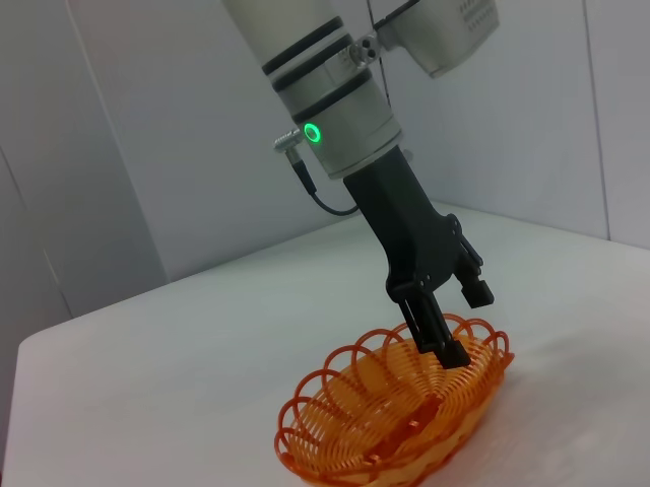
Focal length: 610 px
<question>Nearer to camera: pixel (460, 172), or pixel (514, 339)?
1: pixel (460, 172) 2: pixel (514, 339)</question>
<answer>2</answer>
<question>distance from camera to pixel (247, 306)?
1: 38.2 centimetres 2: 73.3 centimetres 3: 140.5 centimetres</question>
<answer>2</answer>
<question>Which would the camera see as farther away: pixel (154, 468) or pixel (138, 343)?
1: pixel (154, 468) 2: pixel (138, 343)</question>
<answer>2</answer>
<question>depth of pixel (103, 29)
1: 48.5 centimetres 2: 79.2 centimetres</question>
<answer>2</answer>
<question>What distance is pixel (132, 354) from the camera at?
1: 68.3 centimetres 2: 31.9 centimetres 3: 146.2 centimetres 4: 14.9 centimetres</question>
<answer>1</answer>
